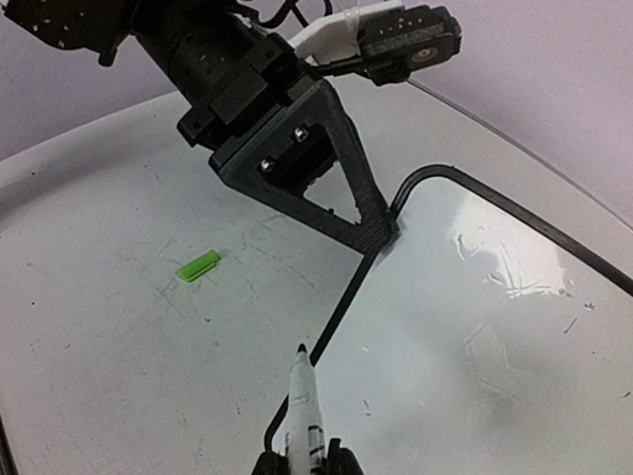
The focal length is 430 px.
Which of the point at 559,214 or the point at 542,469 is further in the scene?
the point at 559,214

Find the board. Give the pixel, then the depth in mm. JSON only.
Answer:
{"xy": [511, 353], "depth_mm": 170}

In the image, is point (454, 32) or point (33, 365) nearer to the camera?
point (454, 32)

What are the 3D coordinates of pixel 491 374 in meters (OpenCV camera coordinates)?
(0.079, 0.061, 0.175)

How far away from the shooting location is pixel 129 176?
1.593ft

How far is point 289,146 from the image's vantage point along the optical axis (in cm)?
19.5

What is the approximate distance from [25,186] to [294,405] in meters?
0.535

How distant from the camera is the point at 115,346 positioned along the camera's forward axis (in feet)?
1.060

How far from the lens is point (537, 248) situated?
16.4cm

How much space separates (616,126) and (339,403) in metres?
0.520

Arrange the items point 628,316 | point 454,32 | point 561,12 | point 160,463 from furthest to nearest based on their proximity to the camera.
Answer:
point 561,12 → point 160,463 → point 454,32 → point 628,316

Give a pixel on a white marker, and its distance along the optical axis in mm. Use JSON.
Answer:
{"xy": [305, 410], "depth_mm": 103}

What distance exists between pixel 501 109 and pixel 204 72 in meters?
0.550

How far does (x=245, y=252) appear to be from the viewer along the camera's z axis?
0.405m

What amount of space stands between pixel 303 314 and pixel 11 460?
0.277 m

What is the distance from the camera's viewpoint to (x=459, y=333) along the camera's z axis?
0.184 meters

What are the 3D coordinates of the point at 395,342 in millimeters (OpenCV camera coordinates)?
(39, 51, 202)

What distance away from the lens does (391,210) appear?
20.3cm

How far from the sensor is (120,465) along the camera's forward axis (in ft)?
0.834
